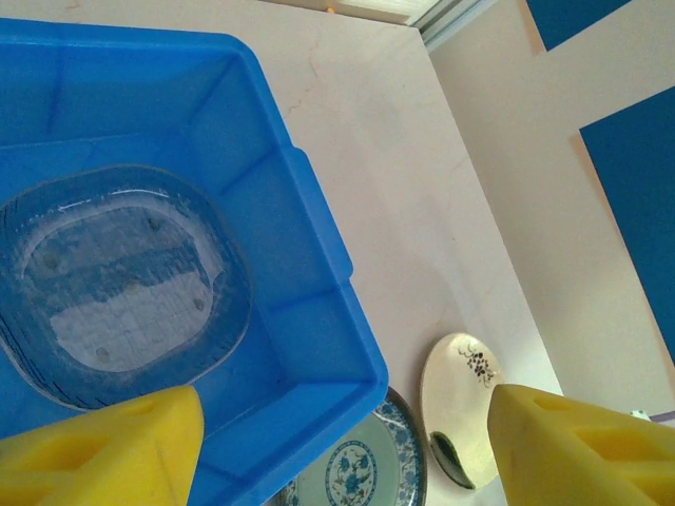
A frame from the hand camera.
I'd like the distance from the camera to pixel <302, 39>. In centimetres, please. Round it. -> 44 centimetres
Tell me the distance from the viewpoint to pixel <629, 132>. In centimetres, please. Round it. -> 51 centimetres
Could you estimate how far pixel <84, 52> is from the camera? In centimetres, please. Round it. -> 20 centimetres
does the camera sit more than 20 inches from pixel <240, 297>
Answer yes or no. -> no
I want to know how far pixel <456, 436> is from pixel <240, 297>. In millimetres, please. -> 282 millimetres
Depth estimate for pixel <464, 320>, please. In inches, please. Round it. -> 19 inches
